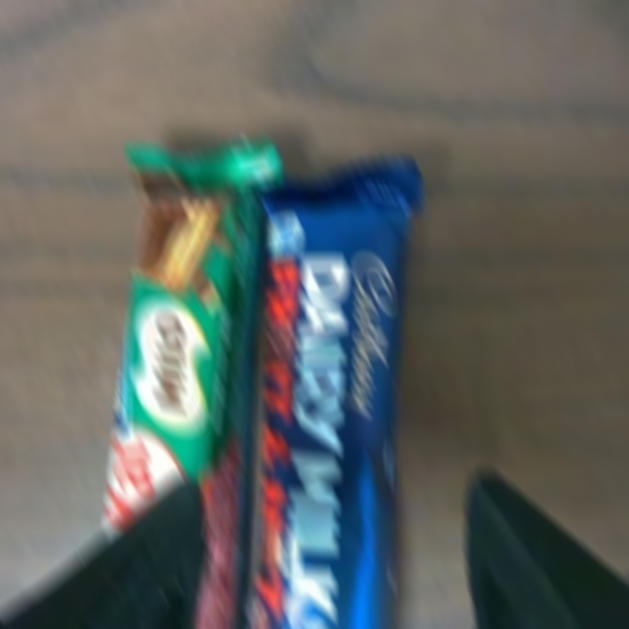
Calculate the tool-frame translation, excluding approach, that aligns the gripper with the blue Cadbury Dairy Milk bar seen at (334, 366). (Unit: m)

0.001m right; 0.012m up

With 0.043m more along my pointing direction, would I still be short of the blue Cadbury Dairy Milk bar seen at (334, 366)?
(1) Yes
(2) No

2

